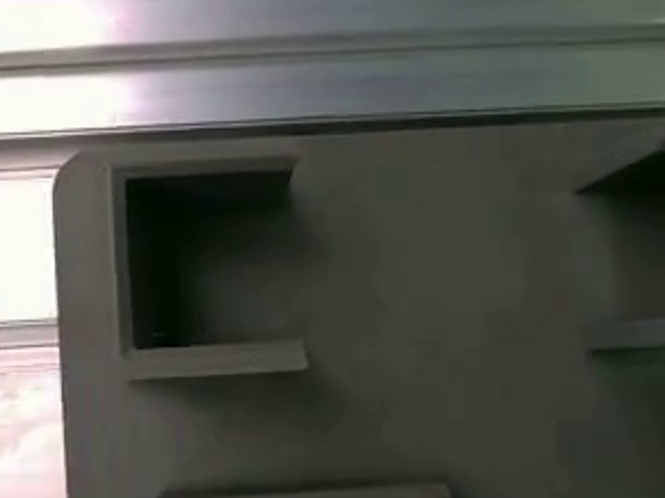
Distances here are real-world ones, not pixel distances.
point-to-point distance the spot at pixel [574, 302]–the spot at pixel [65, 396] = 10.7 centimetres
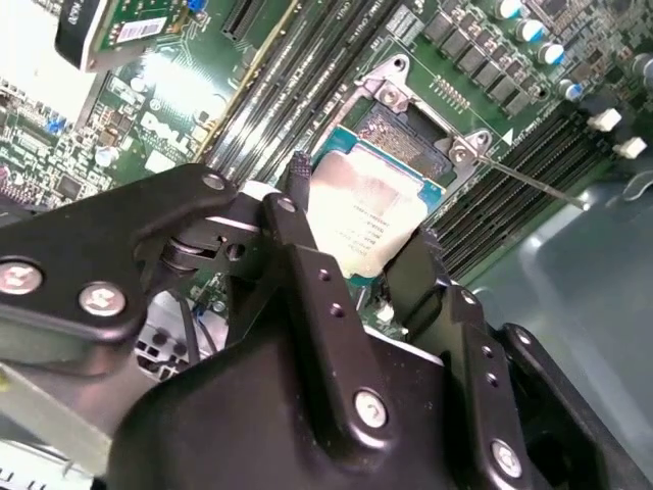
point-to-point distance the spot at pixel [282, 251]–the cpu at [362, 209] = 5.8 centimetres
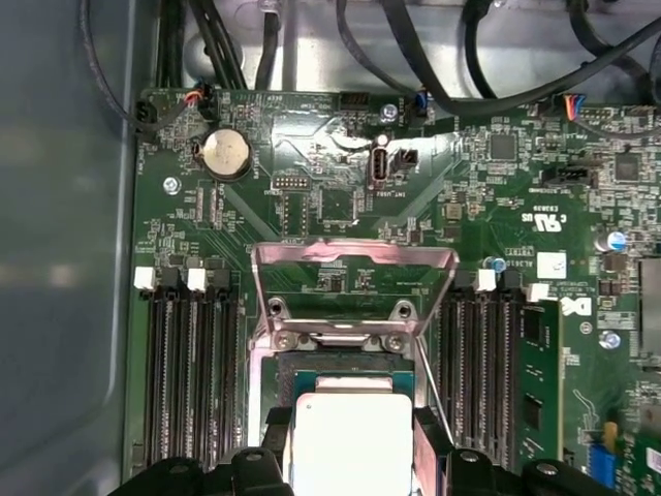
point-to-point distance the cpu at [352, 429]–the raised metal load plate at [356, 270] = 6.5 centimetres
